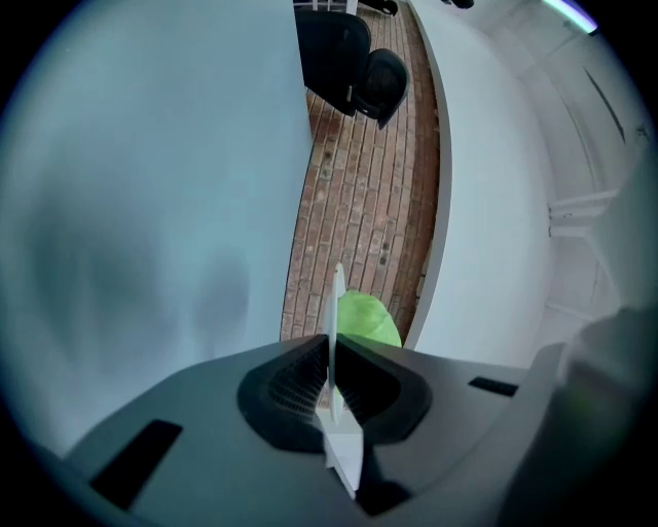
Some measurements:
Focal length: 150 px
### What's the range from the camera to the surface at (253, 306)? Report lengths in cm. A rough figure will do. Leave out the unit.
37

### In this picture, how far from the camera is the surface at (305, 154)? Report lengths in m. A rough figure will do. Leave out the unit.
0.56

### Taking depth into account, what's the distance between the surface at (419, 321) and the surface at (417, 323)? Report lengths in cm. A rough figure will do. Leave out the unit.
2

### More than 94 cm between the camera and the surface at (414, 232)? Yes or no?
No

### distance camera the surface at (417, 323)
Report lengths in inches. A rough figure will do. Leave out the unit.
25

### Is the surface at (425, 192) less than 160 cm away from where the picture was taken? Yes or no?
Yes

